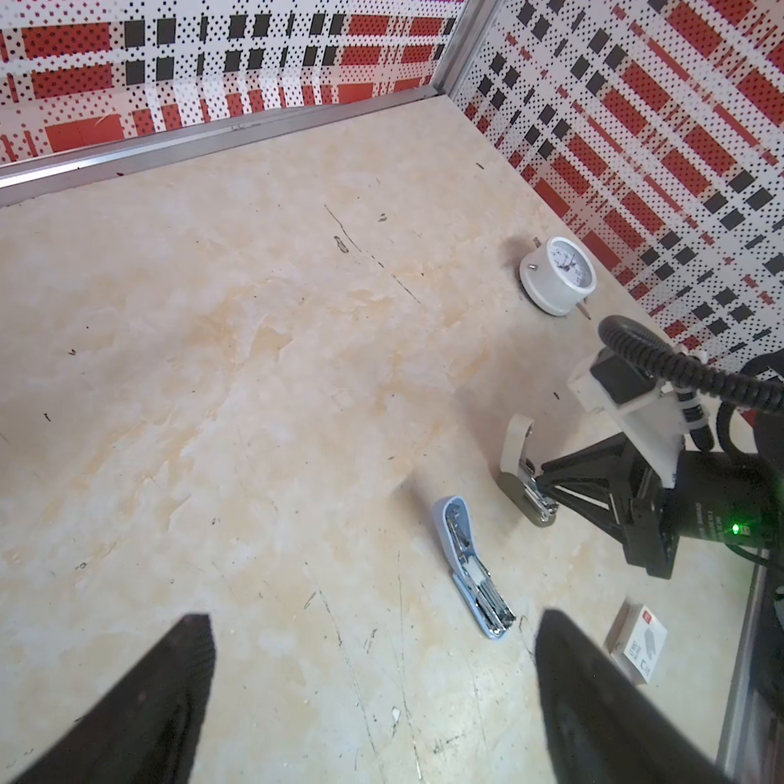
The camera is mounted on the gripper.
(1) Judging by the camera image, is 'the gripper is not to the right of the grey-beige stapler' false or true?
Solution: True.
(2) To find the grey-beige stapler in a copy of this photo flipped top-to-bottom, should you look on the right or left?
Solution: Right.
